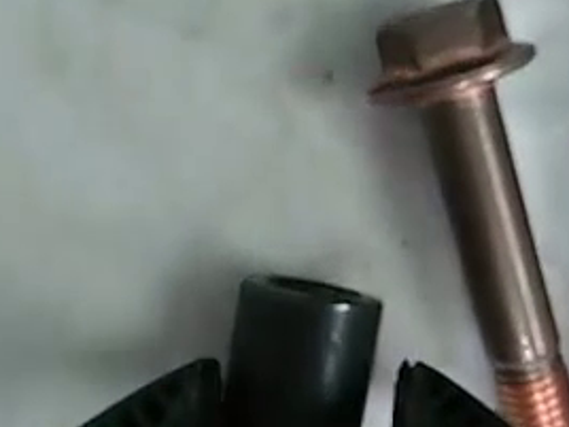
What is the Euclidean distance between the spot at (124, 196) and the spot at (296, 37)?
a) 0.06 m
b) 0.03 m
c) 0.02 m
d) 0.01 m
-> b
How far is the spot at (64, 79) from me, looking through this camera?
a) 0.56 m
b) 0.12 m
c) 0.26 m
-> b
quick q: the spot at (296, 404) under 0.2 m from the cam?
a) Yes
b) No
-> a
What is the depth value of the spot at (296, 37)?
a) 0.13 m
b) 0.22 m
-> a
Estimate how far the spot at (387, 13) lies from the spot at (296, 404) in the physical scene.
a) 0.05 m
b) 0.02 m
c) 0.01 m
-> a
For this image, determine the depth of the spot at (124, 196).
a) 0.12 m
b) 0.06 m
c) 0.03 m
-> a
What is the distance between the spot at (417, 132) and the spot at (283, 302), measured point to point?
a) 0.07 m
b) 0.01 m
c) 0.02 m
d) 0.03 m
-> d
